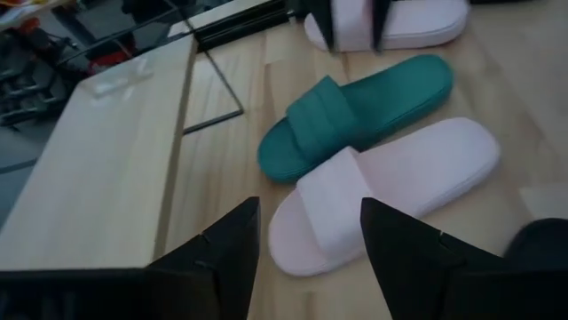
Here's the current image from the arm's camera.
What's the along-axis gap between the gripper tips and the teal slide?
Approximately 22.3 cm
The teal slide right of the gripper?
Yep
